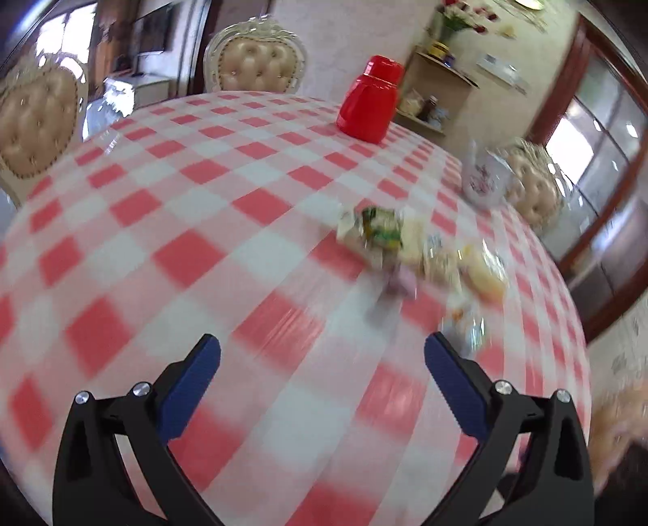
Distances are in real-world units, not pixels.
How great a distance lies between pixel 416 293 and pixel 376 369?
0.111 m

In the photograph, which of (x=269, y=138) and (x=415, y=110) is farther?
(x=415, y=110)

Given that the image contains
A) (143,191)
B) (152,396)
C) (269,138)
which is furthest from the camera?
(269,138)

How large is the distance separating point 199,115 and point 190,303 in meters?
0.482

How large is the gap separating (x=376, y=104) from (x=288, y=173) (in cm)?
34.1

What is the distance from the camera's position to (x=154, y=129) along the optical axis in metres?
0.355

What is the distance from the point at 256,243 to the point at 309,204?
10.1 cm

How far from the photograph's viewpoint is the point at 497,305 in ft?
1.009

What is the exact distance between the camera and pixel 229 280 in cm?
20.8

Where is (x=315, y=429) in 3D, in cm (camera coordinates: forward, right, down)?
(14.9, -0.5, 11.5)

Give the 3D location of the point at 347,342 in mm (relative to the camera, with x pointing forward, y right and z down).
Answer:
(204, 21, 64)

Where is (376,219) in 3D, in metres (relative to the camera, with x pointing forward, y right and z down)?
(0.260, 0.058, -0.051)

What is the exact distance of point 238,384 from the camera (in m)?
0.155

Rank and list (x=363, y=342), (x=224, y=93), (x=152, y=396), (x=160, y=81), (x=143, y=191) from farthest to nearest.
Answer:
(x=160, y=81), (x=224, y=93), (x=143, y=191), (x=363, y=342), (x=152, y=396)

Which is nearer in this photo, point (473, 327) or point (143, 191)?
point (473, 327)

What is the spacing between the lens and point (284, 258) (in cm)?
24.3

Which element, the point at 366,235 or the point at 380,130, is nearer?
the point at 366,235

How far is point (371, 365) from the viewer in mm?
196

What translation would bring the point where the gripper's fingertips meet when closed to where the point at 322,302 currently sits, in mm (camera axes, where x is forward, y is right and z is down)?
(93, 0, -3)

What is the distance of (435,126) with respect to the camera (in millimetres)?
1118

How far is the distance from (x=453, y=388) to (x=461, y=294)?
25.2 cm

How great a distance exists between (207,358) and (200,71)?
2762 mm

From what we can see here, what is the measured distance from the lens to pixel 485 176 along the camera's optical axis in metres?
0.476

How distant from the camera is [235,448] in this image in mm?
124

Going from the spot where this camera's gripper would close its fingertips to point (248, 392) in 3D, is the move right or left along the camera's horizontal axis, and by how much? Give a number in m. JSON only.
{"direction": "left", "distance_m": 0.052}

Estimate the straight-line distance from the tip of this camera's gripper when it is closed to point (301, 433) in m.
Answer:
0.083

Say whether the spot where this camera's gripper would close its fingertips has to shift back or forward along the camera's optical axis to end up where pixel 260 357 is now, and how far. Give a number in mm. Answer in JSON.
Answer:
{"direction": "forward", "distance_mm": 43}
